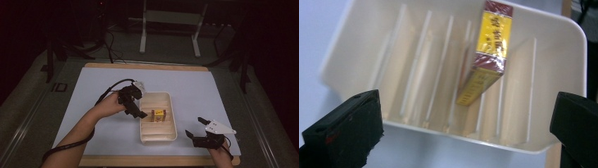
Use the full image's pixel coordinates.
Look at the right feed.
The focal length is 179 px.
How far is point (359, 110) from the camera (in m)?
0.072
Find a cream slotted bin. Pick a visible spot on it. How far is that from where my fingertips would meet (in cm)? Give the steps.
Where the fingertips would meet: pixel (465, 103), depth ≈ 11.4 cm
Cream slotted bin: pixel (563, 66), depth ≈ 20.0 cm
Forward = object depth − fingertip depth = 20.0 − 11.4 = 8.6 cm
Right of the fingertips ≈ 11.8 cm
Down from the fingertips ≈ -3.6 cm
Straight-line distance = √(forward² + right² + down²) = √(8.6² + 11.8² + (-3.6)²) = 15.0 cm
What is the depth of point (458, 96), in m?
0.222
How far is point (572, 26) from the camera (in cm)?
18.8
